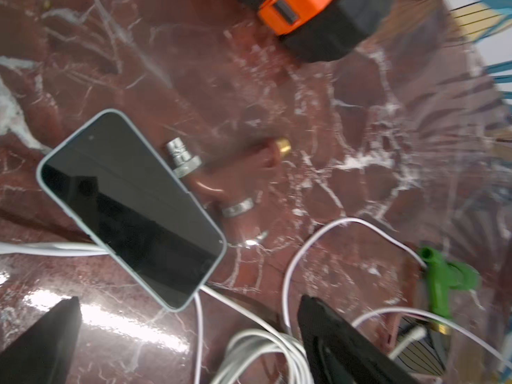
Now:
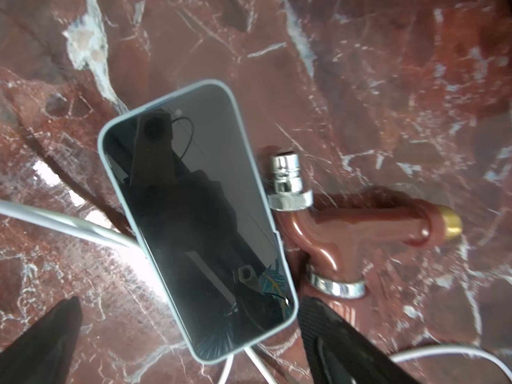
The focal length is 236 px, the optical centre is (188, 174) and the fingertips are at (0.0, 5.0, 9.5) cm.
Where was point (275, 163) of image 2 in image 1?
[169, 147]
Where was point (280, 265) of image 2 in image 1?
[203, 216]
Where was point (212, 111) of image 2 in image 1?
[115, 129]
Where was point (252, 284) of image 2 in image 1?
[189, 237]
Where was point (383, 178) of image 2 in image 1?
[242, 134]
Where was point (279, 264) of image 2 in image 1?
[201, 216]
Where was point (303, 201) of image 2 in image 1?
[194, 163]
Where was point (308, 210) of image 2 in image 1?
[200, 169]
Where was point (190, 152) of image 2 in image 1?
[109, 160]
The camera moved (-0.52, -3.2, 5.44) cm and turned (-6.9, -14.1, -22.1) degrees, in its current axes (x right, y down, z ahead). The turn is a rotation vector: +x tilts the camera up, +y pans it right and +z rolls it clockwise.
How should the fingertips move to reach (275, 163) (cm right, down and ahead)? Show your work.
Match in image 1: (169, 147)
Lens distortion: small
With the camera's turn undone = (169, 147) rotated by (6.9, 14.1, 22.1) degrees = (244, 124)
Disparity in y = 124 − 163 = -39 px
Pixels from centre = 124 − 174 = -50 px
Depth = (focal length × move down − pixels from centre × move ahead) ÷ disparity = (236 × (-3.2) − (-50) × 5.44) ÷ (-39) = (-755.2 − (-272)) ÷ (-39) = -483.2 ÷ (-39) = 12.4 cm
Right of the camera = (x − centre x) × depth ÷ focal length = (275 − 188) × 12.4 ÷ 236 = 4.6 cm
Down from the camera = (y − centre y) × depth ÷ focal length = (163 − 174) × 12.4 ÷ 236 = -0.6 cm
From the fingertips = (right, down, depth) − fingertips = (4.6, -0.6, 12.4) − (0.0, 5.0, 9.5) = (4.6, -5.6, 2.9) cm
Between the fingers? no
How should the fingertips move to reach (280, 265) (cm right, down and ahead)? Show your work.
Match in image 1: (203, 216)
Lens distortion: small
With the camera's turn undone = (203, 216) rotated by (6.9, 14.1, 22.1) degrees = (249, 203)
Disparity in y = 203 − 265 = -62 px
Pixels from centre = 203 − 174 = 29 px
Depth = (focal length × move down − pixels from centre × move ahead) ÷ disparity = (236 × (-3.2) − 29 × 5.44) ÷ (-62) = (-755.2 − 157.76) ÷ (-62) = -912.96 ÷ (-62) = 14.7 cm
Right of the camera ≈ 5.7 cm
Down from the camera ≈ 5.3 cm
From the fingertips = (right, down, depth) − fingertips = (5.7, 5.3, 14.7) − (0.0, 5.0, 9.5) = (5.7, 0.3, 5.2) cm
Between the fingers? no
